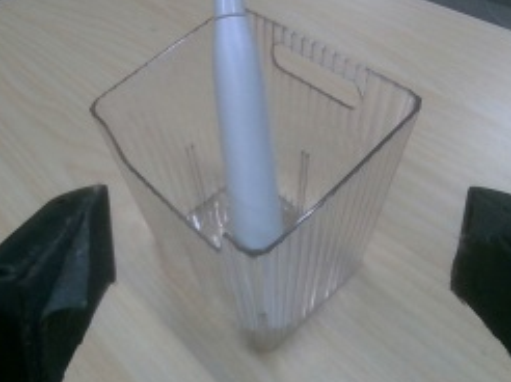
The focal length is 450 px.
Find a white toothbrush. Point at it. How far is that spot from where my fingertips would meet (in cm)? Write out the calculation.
Where the fingertips would meet: pixel (278, 204), depth ≈ 11.2 cm
White toothbrush: pixel (246, 127), depth ≈ 20.6 cm
Forward = object depth − fingertip depth = 20.6 − 11.2 = 9.4 cm
Right of the fingertips ≈ -0.7 cm
Down from the fingertips ≈ -3.0 cm
Distance = √(forward² + right² + down²) = √(9.4² + (-0.7)² + (-3.0)²) = 9.9 cm
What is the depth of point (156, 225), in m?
0.232
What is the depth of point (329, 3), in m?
0.445
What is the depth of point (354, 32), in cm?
40.9
